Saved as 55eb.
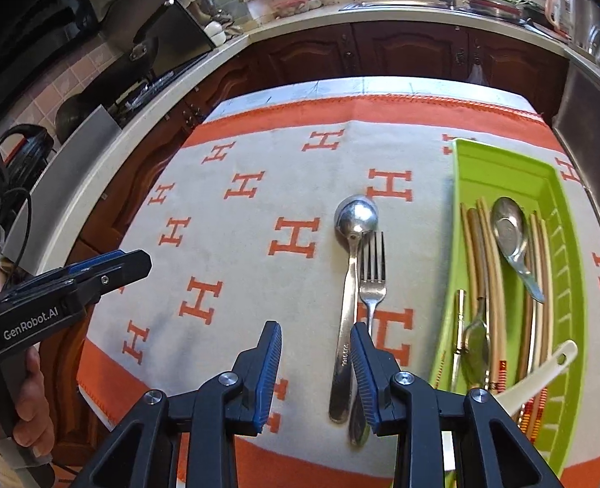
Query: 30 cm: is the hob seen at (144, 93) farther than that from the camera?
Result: Yes
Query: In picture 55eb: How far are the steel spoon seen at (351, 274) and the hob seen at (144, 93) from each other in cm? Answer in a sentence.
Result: I get 78.3 cm.
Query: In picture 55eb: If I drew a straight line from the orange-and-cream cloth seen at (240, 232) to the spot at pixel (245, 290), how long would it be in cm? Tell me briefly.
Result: Around 7.0 cm, point to point.
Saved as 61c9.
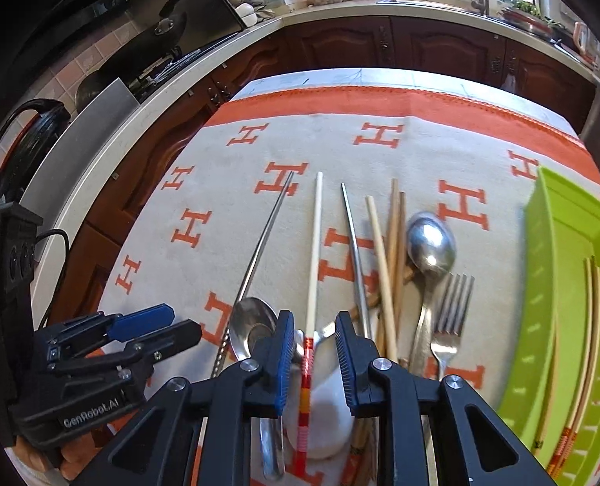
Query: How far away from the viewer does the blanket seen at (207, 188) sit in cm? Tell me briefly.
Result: About 27.0 cm.
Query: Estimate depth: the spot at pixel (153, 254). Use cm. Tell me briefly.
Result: Somewhere near 24.8 cm.
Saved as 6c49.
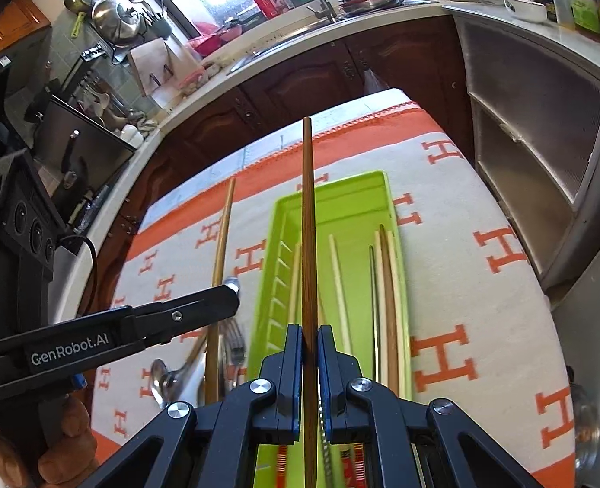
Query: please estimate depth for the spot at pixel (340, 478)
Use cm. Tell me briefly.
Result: Looks like 13.8 cm.
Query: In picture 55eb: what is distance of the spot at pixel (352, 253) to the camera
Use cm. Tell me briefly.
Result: 21.1 cm from the camera.
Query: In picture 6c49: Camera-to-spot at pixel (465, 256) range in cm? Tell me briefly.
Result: Around 19.9 cm.
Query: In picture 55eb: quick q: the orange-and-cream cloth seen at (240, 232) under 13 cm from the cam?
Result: No
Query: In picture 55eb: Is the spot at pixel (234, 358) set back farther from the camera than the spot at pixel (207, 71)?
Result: No
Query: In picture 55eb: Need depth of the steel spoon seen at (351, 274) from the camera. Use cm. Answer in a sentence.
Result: The camera is 20.4 cm from the steel spoon seen at (351, 274).
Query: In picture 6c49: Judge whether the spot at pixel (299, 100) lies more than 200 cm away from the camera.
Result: No
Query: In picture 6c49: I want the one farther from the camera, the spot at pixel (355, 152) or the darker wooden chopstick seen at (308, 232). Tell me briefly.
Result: The spot at pixel (355, 152), I'd say.
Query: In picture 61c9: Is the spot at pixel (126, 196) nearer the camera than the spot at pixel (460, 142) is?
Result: No
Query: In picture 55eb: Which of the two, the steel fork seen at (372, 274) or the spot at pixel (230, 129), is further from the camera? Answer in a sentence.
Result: That would be the spot at pixel (230, 129).
